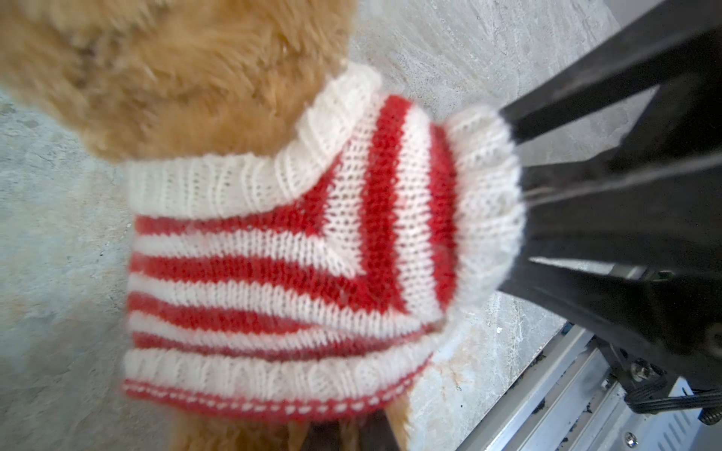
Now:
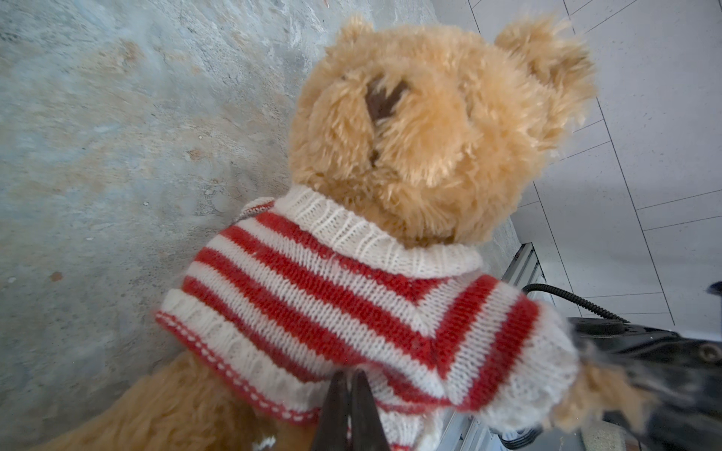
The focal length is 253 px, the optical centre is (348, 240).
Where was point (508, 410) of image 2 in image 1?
moved
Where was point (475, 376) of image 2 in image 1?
moved
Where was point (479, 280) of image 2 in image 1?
moved
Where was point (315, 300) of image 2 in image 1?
moved
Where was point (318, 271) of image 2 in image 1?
moved
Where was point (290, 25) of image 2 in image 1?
out of view
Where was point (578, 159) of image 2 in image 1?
out of view
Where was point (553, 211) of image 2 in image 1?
out of view
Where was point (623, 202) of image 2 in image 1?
out of view
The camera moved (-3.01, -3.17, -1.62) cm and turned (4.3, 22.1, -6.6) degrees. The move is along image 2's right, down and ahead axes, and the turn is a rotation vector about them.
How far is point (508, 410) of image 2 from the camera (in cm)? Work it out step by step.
Same point in image 1: it moved, so can't triangulate
Depth ≈ 7.5 cm
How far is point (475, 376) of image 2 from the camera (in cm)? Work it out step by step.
Same point in image 1: it moved, so can't triangulate
Depth ≈ 7.8 cm
